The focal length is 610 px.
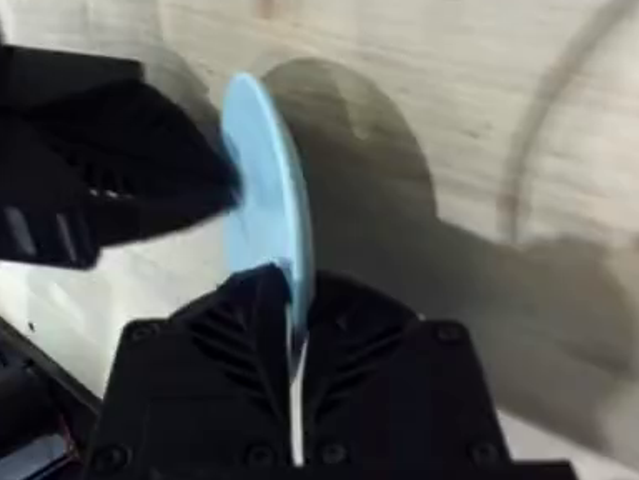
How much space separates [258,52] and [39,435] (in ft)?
1.312

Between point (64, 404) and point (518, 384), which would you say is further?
point (64, 404)

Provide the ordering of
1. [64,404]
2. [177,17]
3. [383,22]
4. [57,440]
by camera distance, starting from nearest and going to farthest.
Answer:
[383,22] → [177,17] → [64,404] → [57,440]

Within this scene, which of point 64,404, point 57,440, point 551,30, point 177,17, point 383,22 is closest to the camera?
point 551,30

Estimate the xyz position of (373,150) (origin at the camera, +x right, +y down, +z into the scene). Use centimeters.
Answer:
(1.9, -3.1, 21.5)

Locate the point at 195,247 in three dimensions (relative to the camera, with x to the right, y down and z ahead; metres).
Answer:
(-0.063, 0.004, 0.306)

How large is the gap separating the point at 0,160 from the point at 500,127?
0.167 m

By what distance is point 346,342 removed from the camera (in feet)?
0.491

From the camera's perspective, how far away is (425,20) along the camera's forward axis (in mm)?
187

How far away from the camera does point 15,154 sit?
210 mm

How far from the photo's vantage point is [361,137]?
217 millimetres

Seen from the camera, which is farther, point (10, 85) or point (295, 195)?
point (10, 85)

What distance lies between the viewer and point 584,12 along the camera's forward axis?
6.27 inches

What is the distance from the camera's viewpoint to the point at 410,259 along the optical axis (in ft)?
0.726

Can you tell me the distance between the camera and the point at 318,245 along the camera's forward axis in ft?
0.816

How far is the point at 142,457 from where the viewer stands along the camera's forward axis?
0.112 metres

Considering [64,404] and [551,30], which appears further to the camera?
[64,404]

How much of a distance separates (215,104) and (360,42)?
0.266 ft

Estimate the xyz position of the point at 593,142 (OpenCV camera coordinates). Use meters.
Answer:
(0.074, -0.026, 0.168)

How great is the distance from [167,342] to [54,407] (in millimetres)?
404

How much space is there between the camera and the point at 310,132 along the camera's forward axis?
231mm

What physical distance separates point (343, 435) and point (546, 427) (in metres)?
0.118

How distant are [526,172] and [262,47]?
4.36 inches
